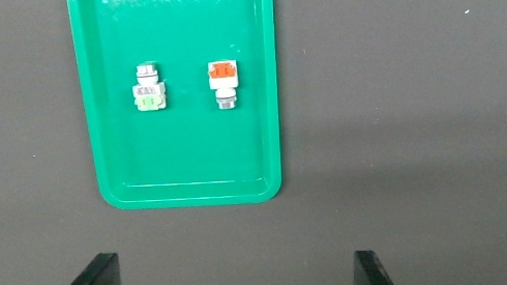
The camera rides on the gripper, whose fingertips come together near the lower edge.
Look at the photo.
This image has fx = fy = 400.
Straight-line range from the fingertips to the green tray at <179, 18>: 45 centimeters.
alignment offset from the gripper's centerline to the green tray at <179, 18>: Left: 10 centimeters / up: 18 centimeters.
